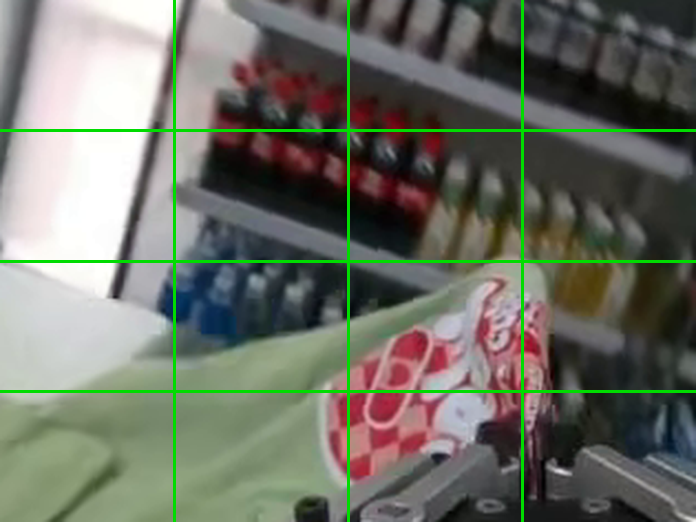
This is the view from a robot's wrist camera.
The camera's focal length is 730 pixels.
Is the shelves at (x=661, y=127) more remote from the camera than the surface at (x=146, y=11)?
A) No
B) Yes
A) No
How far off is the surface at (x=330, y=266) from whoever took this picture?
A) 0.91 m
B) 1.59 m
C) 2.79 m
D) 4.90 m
B) 1.59 m
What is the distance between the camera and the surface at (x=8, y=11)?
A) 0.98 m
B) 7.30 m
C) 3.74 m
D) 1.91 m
D) 1.91 m
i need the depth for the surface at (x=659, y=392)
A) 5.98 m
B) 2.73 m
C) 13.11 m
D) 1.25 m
D) 1.25 m
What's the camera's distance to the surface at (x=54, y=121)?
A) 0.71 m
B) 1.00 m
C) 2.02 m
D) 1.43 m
C) 2.02 m
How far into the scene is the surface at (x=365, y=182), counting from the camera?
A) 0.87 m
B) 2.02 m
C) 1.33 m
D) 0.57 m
C) 1.33 m
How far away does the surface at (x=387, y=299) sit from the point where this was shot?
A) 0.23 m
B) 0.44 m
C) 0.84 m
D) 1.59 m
D) 1.59 m
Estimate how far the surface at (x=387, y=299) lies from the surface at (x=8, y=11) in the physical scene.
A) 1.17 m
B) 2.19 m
A) 1.17 m
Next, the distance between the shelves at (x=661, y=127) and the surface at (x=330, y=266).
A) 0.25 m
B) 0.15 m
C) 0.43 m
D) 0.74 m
D) 0.74 m
